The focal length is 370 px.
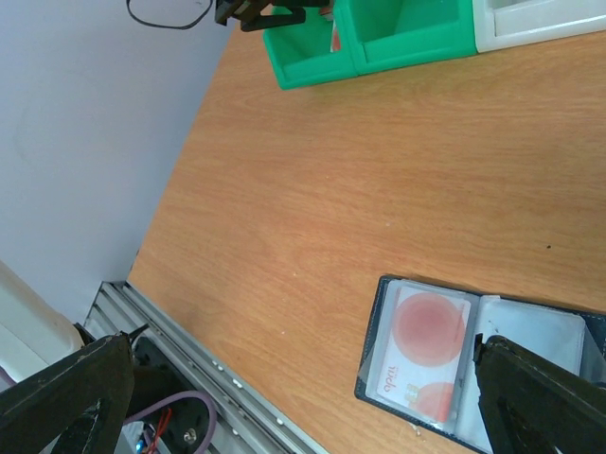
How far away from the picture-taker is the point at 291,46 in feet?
1.514

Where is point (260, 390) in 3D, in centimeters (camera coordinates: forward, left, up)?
(37.6, 4.0, -16.9)

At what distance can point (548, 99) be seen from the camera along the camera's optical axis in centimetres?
28.3

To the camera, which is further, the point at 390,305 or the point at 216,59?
the point at 216,59

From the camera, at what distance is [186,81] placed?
71.2 centimetres

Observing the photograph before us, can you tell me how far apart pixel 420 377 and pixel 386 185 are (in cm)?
17.2

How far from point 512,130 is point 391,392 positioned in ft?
0.740

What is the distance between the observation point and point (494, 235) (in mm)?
278

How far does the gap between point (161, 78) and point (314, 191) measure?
0.446m

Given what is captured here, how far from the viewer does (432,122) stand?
1.128ft

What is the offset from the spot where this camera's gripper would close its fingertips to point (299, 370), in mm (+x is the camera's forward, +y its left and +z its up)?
(259, 1, -105)

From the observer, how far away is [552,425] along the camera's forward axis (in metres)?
0.066

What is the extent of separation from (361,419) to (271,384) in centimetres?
10.6

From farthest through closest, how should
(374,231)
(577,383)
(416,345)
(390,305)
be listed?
(374,231)
(390,305)
(416,345)
(577,383)

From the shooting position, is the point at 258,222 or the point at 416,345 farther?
the point at 258,222

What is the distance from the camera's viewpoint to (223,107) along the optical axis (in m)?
0.611

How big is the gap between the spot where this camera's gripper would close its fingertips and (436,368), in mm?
207

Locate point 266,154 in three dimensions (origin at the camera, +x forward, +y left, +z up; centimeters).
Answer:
(49.4, 4.5, 9.2)

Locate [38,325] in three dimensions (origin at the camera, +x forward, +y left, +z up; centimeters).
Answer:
(33.6, 23.9, -9.3)

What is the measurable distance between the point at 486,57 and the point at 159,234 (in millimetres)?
521

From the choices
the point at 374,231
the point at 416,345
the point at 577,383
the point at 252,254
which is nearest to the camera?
the point at 577,383

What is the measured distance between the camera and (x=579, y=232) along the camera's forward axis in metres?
0.244

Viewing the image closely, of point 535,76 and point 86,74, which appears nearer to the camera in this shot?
point 535,76

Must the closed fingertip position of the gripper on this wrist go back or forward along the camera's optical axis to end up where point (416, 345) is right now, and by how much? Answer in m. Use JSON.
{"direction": "forward", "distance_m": 0.182}

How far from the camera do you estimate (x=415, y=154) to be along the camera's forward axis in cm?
34.5

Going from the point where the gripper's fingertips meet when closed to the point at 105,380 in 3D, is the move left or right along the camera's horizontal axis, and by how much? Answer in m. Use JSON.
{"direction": "left", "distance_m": 0.044}

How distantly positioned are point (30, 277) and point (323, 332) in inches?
21.32
